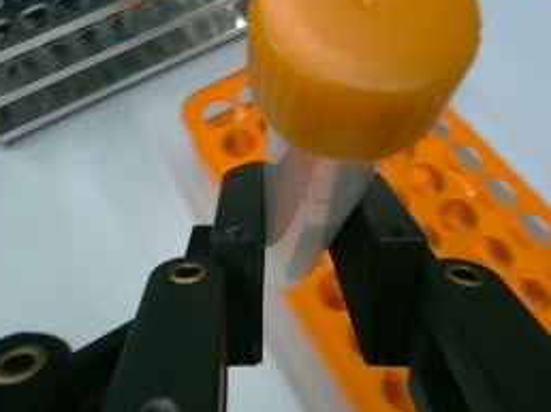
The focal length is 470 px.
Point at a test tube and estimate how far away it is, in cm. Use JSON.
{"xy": [366, 24], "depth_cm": 4.4}
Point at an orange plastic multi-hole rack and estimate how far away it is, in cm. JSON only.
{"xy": [490, 223], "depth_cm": 21.3}
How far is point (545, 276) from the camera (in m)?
0.200
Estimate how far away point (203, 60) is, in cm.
33.5
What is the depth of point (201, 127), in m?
0.248
